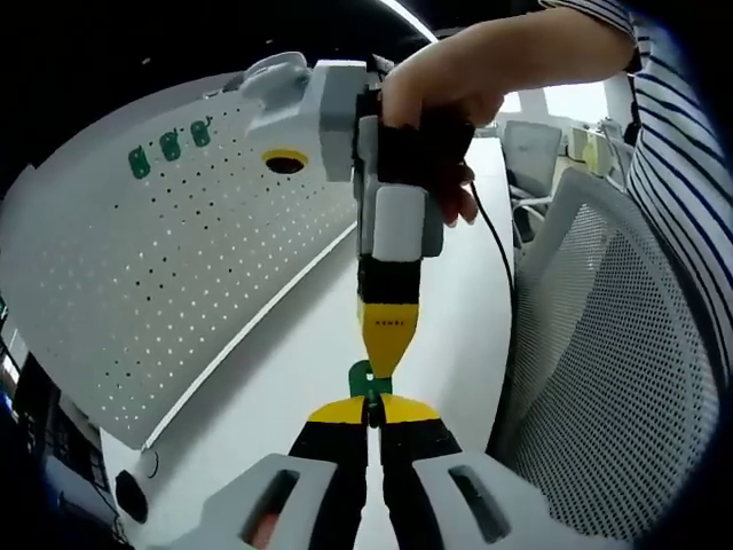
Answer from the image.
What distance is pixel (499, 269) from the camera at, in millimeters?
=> 324
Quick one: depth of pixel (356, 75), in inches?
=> 3.5
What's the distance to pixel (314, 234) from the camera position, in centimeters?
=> 47.2
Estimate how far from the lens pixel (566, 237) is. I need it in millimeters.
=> 200
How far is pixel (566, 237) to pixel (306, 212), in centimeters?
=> 42.9
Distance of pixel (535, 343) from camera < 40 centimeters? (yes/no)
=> Yes.
